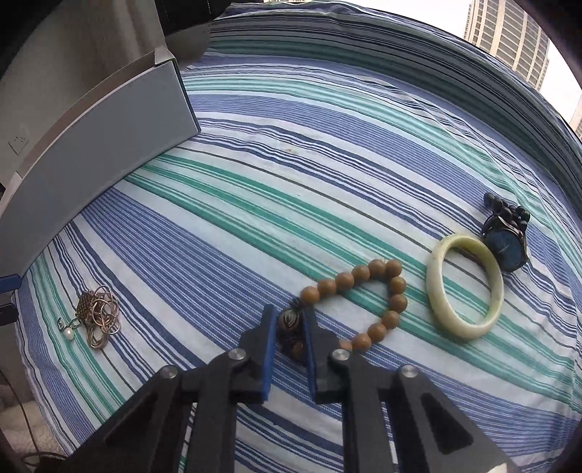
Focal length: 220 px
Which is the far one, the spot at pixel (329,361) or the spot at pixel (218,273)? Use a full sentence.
Measured from the camera, the farther of the spot at pixel (329,361) and the spot at pixel (218,273) is the spot at pixel (218,273).
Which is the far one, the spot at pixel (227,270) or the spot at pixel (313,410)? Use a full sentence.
Measured from the camera, the farther of the spot at pixel (227,270) and the spot at pixel (313,410) is the spot at pixel (227,270).
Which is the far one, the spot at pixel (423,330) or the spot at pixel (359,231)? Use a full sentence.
Measured from the camera, the farther of the spot at pixel (423,330) and the spot at pixel (359,231) is the spot at pixel (359,231).
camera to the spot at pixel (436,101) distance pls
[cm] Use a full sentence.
The spot at pixel (436,101) appears at a camera distance of 24.0 centimetres.
